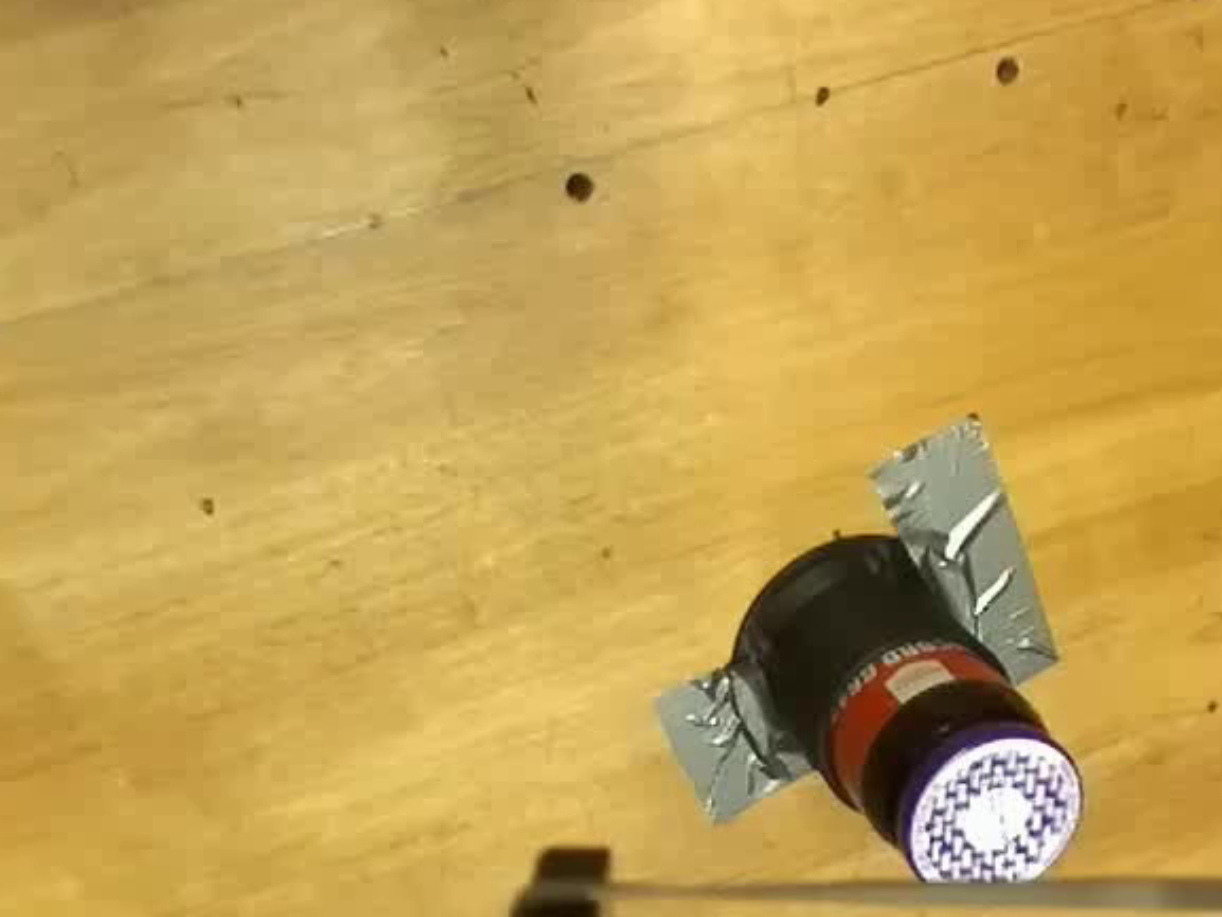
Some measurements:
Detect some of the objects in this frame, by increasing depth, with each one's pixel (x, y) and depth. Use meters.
- black cylindrical container: [907, 716]; 0.545 m
- silver duct tape: [943, 494]; 0.620 m

